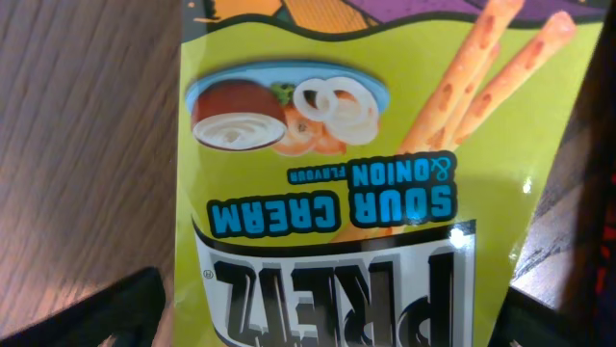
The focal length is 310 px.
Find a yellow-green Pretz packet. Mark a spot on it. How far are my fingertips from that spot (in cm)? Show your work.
Where the fingertips would meet: at (306, 284), depth ≈ 9.5 cm
Yellow-green Pretz packet: at (375, 111), depth ≈ 6.1 cm
Forward = object depth - fingertip depth = 6.1 - 9.5 = -3.4 cm
Right of the fingertips ≈ 1.4 cm
Down from the fingertips ≈ -4.6 cm
Distance = √(forward² + right² + down²) = √((-3.4)² + 1.4² + (-4.6)²) = 5.9 cm
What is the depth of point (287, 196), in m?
0.067
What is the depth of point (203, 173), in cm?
6.8
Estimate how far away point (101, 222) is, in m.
0.109
